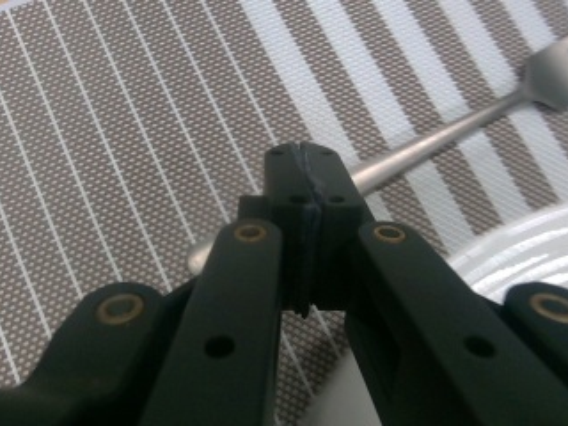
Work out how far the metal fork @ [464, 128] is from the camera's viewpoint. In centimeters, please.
Around 13.5 centimeters.
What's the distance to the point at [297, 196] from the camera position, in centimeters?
8.9 centimeters from the camera.
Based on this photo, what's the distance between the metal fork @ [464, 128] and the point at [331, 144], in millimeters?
roughly 48 millimeters
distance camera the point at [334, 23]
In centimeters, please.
It's about 13.9 centimeters away.
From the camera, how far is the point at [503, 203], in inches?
Looks like 5.2 inches.
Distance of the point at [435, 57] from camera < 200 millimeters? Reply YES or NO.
YES
